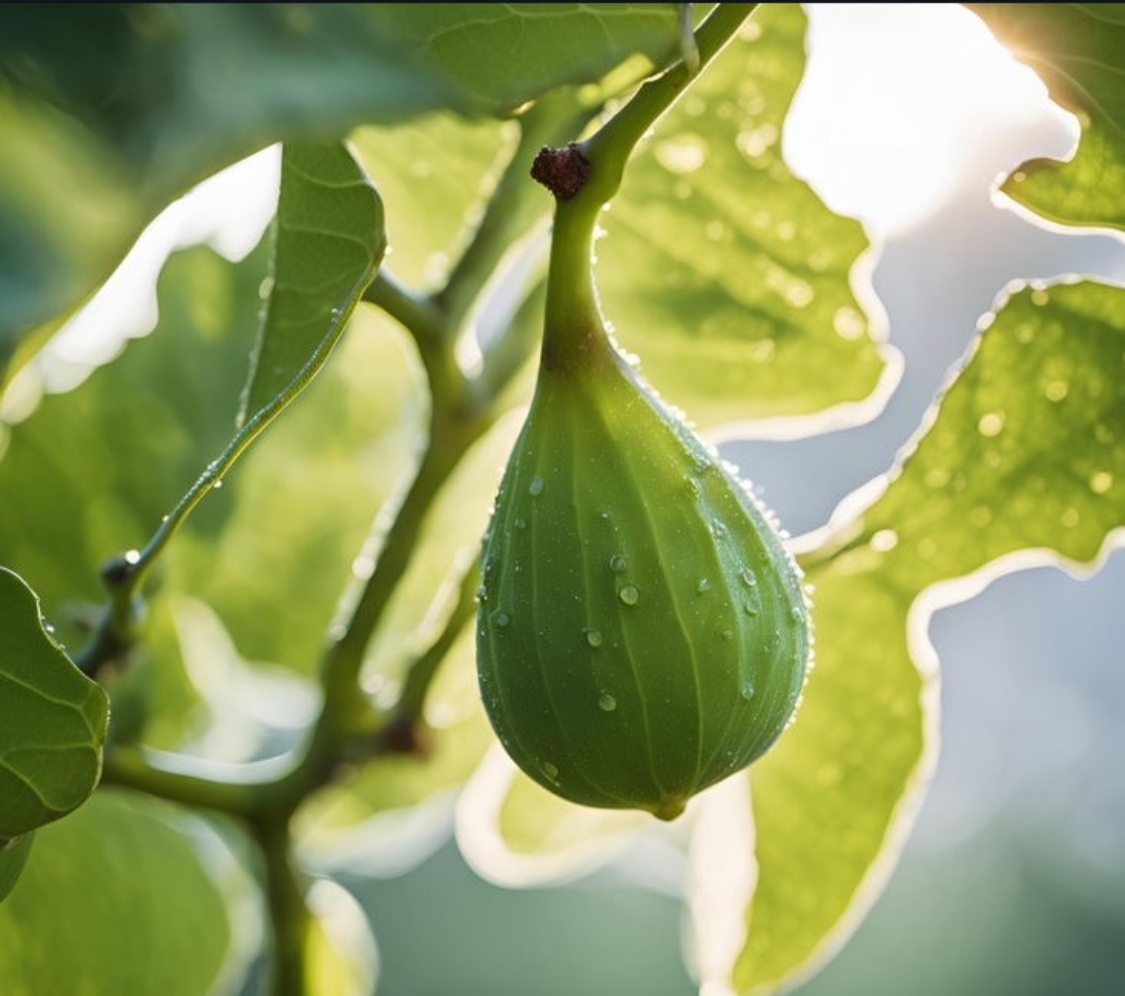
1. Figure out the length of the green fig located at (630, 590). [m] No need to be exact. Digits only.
0.07
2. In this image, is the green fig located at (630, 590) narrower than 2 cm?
Nope.
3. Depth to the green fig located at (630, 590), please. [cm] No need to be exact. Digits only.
26
